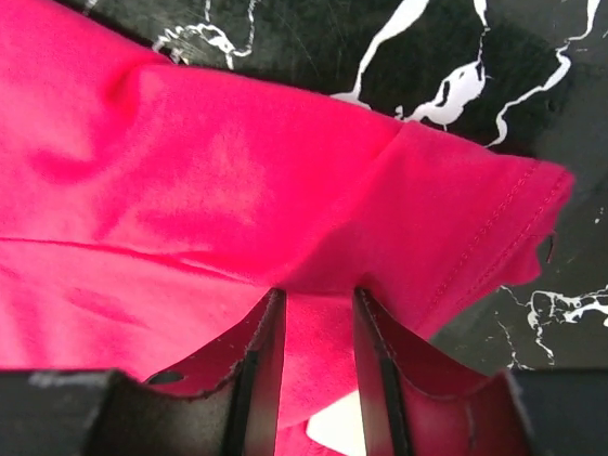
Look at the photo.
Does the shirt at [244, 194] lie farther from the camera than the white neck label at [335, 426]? no
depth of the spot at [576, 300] 14.8 centimeters
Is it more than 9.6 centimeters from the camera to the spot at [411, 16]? yes
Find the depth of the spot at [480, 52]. 12.4 centimeters
